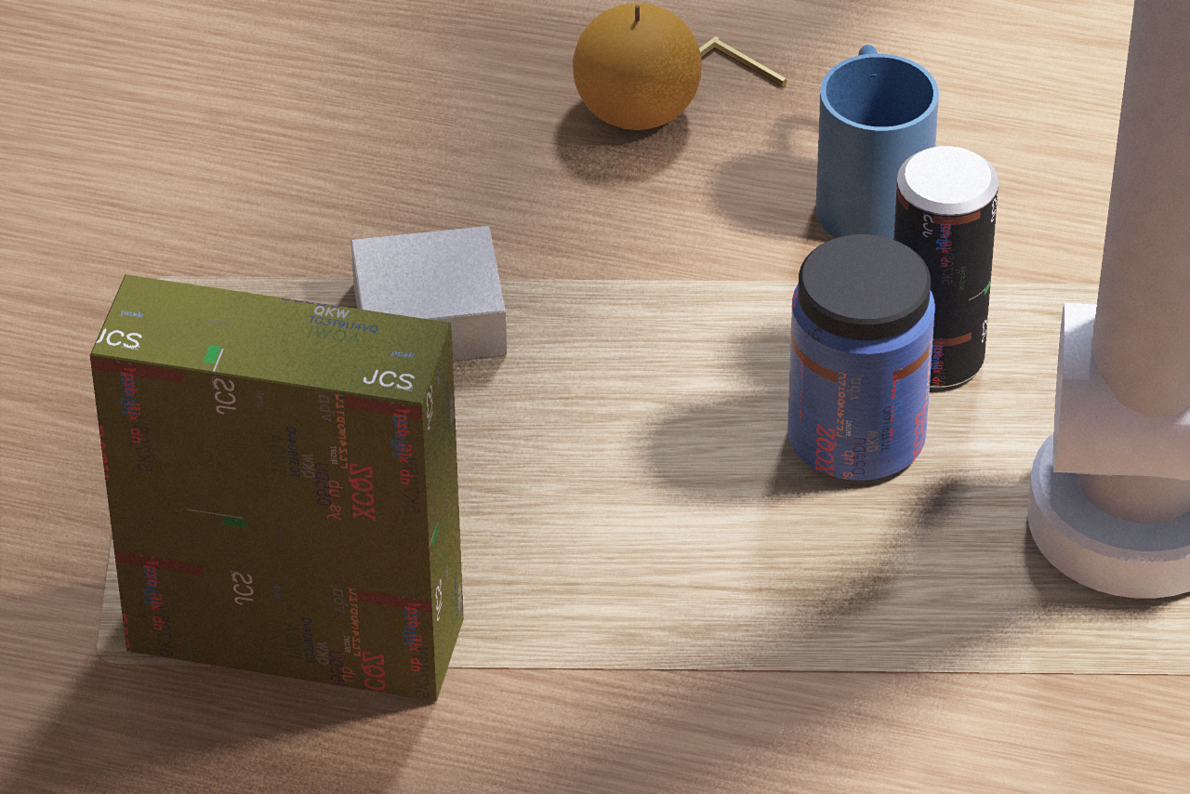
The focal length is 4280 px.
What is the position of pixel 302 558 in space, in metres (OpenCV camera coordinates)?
(-0.144, 0.079, 2.106)

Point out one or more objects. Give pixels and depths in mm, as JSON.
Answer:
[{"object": "box", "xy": [282, 484], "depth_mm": 2072}, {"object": "can", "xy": [951, 250], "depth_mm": 2243}]

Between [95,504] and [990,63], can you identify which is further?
[990,63]

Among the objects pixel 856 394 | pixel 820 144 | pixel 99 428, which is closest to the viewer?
pixel 99 428

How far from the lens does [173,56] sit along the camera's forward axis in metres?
2.523

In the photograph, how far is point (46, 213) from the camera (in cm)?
242.5

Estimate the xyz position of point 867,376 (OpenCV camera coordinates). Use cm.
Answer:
(14.1, -1.1, 220.7)

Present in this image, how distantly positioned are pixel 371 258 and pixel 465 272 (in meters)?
0.053

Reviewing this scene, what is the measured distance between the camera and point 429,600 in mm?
2107

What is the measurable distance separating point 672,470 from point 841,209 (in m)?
0.206

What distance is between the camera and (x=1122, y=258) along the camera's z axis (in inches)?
80.64

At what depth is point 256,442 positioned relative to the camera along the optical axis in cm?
205.5

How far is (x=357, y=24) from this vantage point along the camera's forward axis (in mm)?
2542

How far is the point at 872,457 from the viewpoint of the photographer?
225.0 cm

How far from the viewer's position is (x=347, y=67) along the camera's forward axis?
2515 millimetres

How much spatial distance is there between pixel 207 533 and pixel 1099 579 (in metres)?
0.460

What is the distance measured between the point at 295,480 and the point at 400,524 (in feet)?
0.181

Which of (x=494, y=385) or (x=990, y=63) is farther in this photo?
(x=990, y=63)
